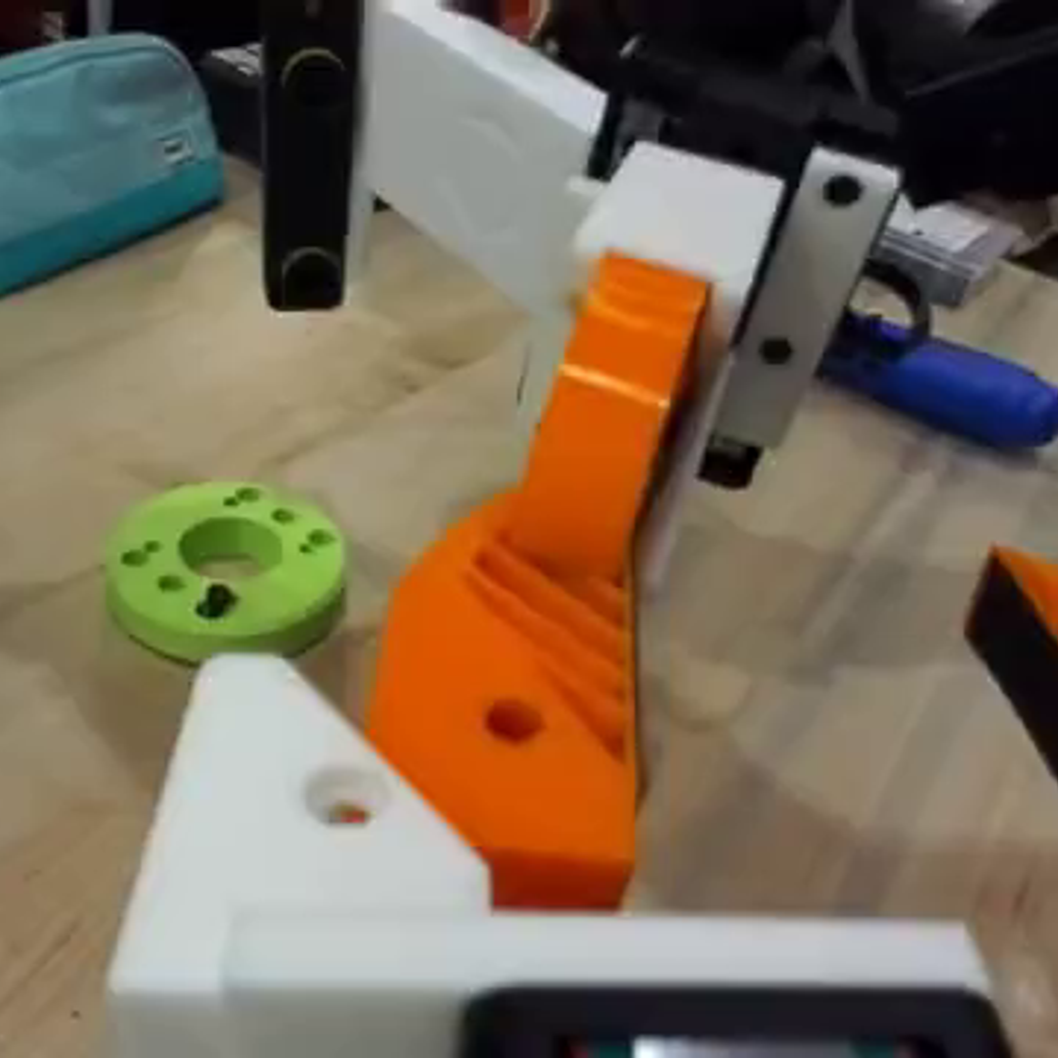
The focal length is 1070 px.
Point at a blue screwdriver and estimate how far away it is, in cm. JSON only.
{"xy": [974, 395], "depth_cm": 58.9}
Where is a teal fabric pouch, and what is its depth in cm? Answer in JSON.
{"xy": [39, 157], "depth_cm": 56.5}
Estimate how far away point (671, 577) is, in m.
0.47
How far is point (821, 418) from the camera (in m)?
0.60
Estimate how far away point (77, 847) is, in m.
0.32
